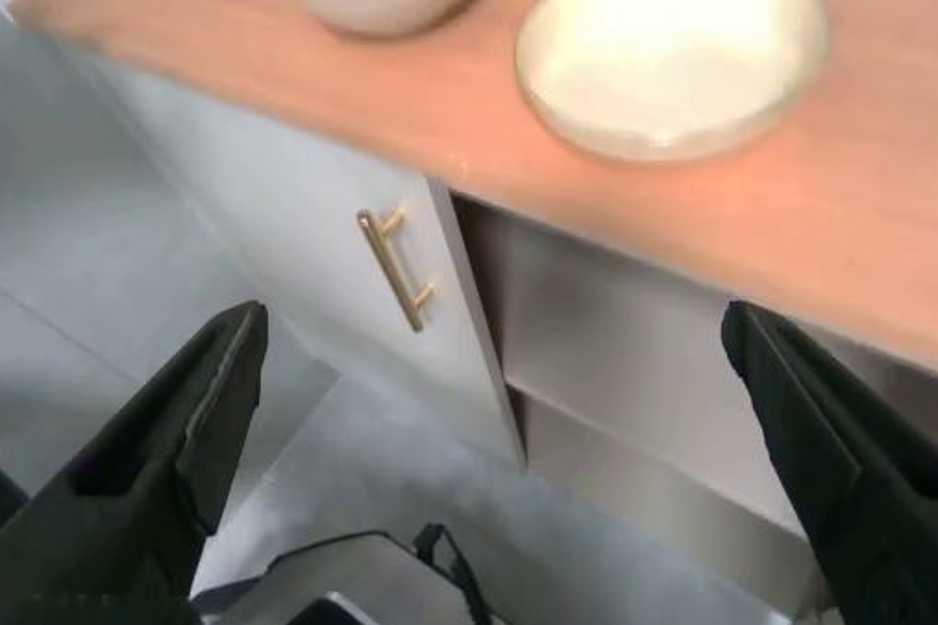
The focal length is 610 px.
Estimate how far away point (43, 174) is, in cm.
59.1
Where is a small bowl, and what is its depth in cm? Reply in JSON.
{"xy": [661, 80], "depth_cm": 32.6}
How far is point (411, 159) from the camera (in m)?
0.346
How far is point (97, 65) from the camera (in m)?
0.548
